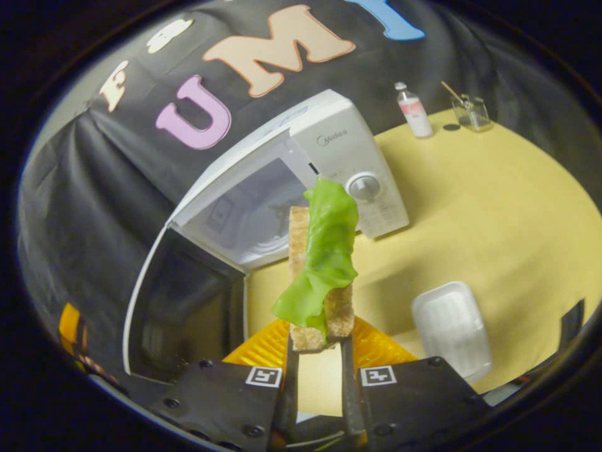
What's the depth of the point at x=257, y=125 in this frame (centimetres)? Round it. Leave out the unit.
54
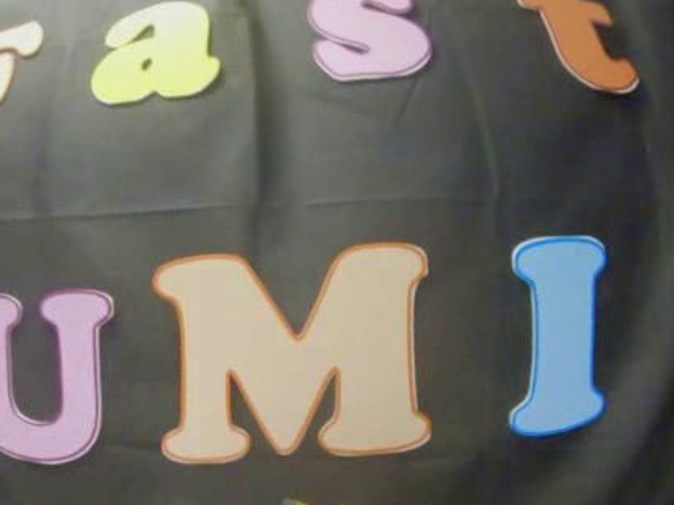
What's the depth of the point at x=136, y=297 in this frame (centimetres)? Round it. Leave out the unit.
65
